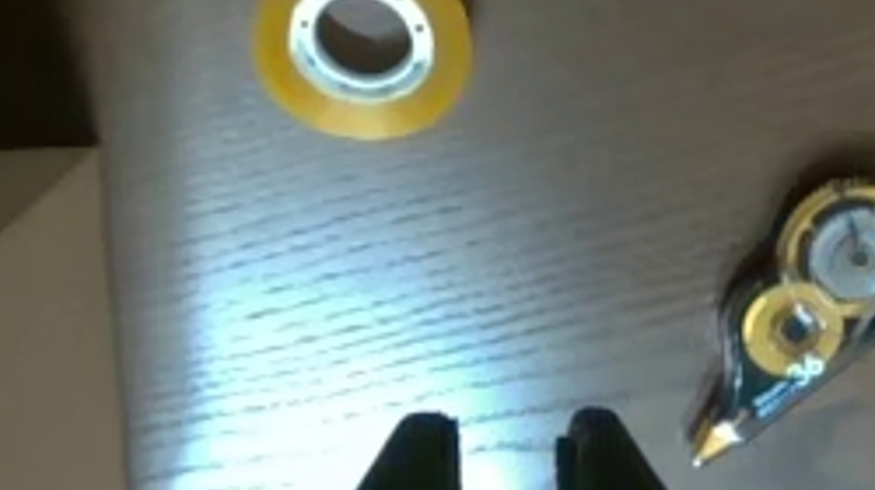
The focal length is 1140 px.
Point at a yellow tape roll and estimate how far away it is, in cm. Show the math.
Location: (365, 103)
Edge pixels: (257, 36), (467, 36)
Size in the image = 467 − 257 = 210 px
Physical size ≈ 5.4 cm
Distance = focal length × physical size / size in the image = 1140 × 5.4 / 210 = 29.3 cm
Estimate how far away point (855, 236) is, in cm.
31.9
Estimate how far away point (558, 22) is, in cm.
31.6
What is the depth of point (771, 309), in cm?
32.4
